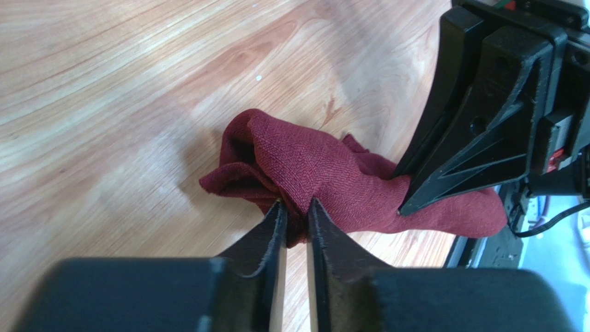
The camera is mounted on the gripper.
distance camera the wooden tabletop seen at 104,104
0.132 m
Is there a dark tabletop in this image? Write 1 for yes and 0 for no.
0
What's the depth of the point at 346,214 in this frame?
0.154 m
